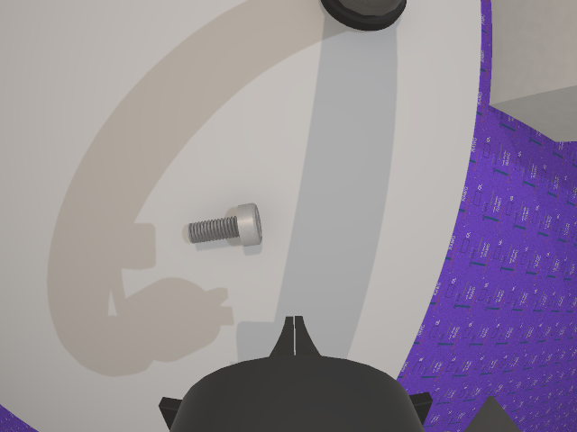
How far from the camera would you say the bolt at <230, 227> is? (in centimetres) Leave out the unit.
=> 24.9
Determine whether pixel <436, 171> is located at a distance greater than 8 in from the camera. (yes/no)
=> yes
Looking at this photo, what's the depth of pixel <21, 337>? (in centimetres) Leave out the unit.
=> 30.9
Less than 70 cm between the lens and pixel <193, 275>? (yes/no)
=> yes
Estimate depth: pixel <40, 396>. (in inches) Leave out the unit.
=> 13.2
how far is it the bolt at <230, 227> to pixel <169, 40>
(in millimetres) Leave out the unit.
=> 205
